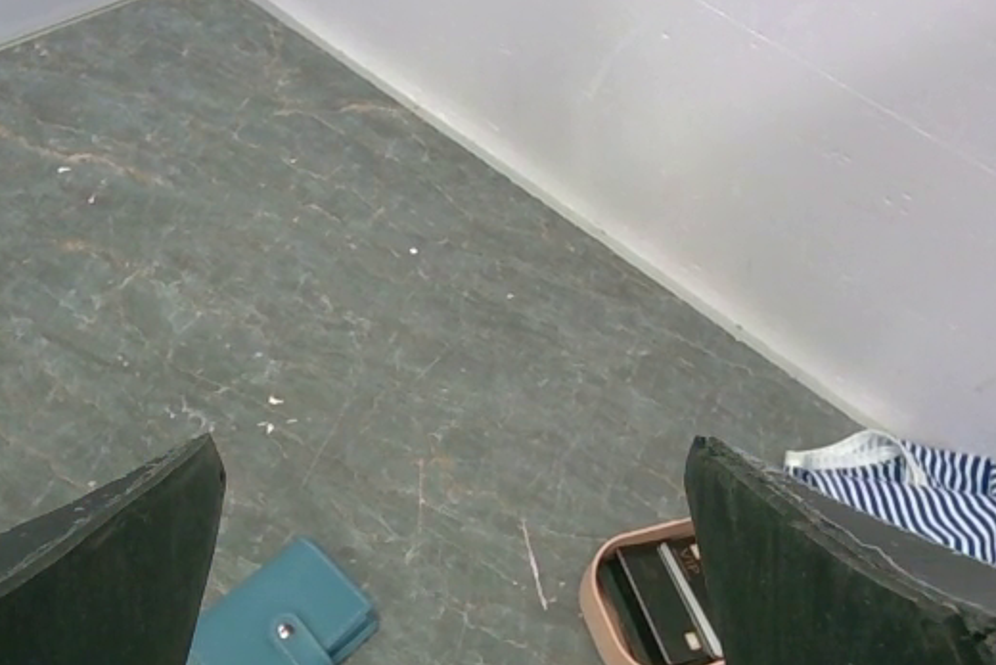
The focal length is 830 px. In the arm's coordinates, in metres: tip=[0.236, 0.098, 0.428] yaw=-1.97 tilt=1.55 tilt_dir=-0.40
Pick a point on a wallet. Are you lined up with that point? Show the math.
Wallet: pixel (288, 625)
Going straight down, the gripper lands: below the image
Offset right in the image ≈ -0.040 m
Offset up in the image ≈ 0.110 m
Image right, in the arm's axes = (cos(yaw), sin(yaw)) = (cos(-1.97), sin(-1.97)) = (-0.389, -0.921)
Image up, in the arm's axes = (-sin(yaw), cos(yaw)) = (0.921, -0.389)
Move = offset right × image right + offset up × image up = -0.040 × (-0.389, -0.921) + 0.110 × (0.921, -0.389) = (0.117, -0.006) m
Target = tip + move = (0.236, 0.098) + (0.117, -0.006) = (0.353, 0.092) m
Length of the move = √(0.117² + (-0.006)²) = 0.117 m
Lined up (within 0.02 m)? 0.117 ≥ 0.02, so no
